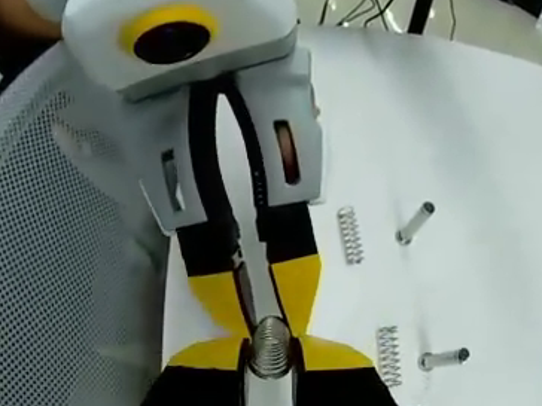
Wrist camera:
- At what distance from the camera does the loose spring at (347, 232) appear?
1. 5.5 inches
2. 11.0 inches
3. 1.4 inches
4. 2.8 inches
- 2
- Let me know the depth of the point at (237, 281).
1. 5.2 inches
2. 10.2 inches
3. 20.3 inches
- 1
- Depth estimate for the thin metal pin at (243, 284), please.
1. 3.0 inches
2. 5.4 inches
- 2
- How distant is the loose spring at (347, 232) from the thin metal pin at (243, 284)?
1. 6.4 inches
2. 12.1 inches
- 1
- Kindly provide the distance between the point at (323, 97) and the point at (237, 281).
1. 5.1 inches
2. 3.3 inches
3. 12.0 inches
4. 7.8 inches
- 3
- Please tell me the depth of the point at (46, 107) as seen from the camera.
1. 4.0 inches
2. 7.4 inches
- 2
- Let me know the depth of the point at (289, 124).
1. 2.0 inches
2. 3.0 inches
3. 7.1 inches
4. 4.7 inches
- 4
